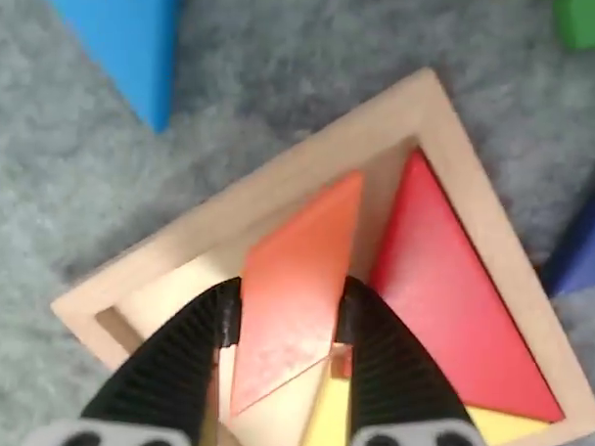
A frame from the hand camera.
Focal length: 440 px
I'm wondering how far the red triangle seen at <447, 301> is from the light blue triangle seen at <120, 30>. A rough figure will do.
distance from the light blue triangle seen at <120, 30> to the red triangle seen at <447, 301> is roughly 0.11 meters

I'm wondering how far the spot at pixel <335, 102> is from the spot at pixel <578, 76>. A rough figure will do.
distance from the spot at pixel <578, 76> to the spot at pixel <335, 102> is roughly 0.06 meters

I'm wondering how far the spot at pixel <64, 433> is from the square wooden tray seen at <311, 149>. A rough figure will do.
distance from the square wooden tray seen at <311, 149> to the spot at pixel <64, 433> is roughly 0.08 meters

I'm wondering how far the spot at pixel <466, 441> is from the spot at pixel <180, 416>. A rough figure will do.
distance from the spot at pixel <180, 416> to the spot at pixel <466, 441> is roughly 0.05 meters

